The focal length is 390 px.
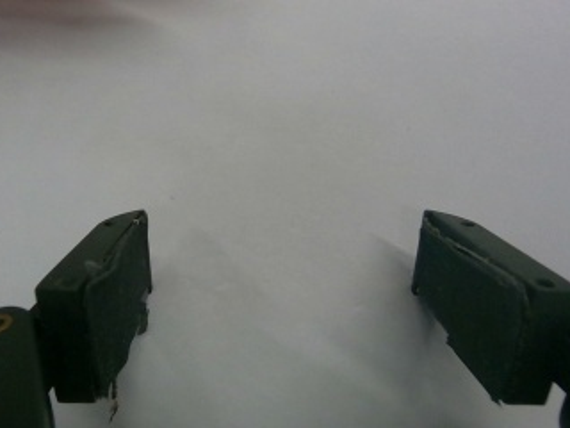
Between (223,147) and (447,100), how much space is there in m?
0.087

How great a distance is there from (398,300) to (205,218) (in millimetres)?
62

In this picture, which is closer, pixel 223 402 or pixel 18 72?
pixel 223 402

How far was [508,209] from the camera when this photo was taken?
13.1cm

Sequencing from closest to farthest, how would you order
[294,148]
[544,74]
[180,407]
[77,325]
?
[77,325]
[180,407]
[294,148]
[544,74]

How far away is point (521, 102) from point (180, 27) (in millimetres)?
138

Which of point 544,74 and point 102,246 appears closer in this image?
point 102,246

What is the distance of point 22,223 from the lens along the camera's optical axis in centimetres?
11.2

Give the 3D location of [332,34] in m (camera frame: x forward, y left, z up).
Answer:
(0.165, -0.019, 0.075)

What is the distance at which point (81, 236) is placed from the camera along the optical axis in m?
0.112

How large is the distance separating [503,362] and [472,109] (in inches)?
4.29

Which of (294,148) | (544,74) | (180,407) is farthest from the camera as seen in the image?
(544,74)

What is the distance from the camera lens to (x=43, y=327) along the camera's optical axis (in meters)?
0.059

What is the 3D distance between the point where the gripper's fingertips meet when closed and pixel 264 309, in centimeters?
2.1

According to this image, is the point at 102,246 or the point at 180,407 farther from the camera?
the point at 180,407

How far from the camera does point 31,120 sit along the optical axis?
0.130 metres

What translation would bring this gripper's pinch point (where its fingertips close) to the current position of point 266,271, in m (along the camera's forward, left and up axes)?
(0.000, 0.004, -0.010)

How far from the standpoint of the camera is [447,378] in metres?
0.105

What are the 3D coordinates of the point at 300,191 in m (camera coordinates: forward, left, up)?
(0.127, -0.005, 0.007)

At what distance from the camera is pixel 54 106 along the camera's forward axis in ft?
0.439

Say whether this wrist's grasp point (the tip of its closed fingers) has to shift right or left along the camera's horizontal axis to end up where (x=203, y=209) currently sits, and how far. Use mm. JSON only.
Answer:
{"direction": "left", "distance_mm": 24}

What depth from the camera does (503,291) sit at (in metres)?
0.069

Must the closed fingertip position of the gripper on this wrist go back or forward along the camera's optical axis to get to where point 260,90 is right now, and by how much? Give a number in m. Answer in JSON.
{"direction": "forward", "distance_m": 0.033}

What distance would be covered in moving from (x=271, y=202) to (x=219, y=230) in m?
0.019

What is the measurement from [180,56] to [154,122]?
35 mm

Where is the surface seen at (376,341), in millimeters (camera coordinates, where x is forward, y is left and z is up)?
(108, -25, -35)

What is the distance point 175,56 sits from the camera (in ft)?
0.494
